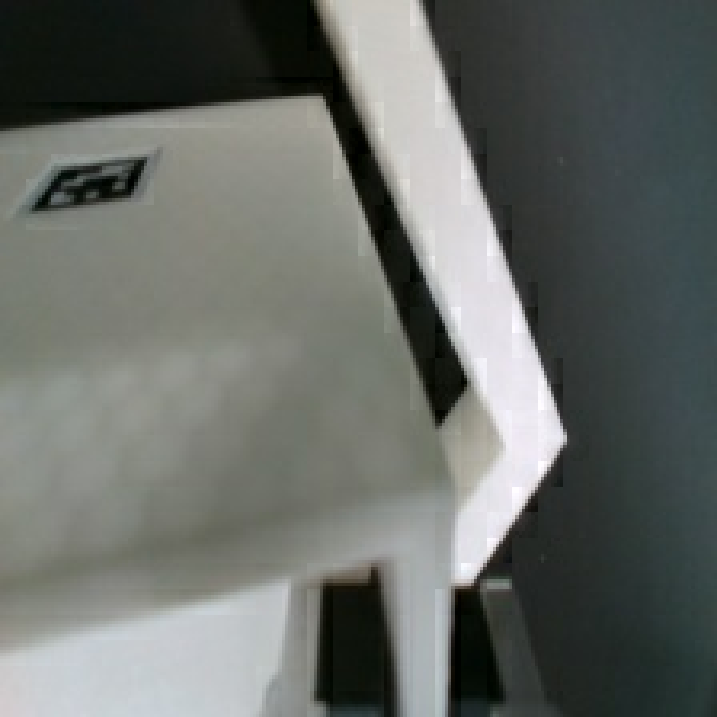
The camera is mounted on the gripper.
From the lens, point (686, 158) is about 21 cm away.
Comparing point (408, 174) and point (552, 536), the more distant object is point (552, 536).
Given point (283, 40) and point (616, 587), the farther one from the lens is point (616, 587).
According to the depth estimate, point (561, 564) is 25 cm from the camera.
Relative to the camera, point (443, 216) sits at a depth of 16 cm.
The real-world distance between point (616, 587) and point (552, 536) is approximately 5 cm.
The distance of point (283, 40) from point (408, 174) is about 5 cm.
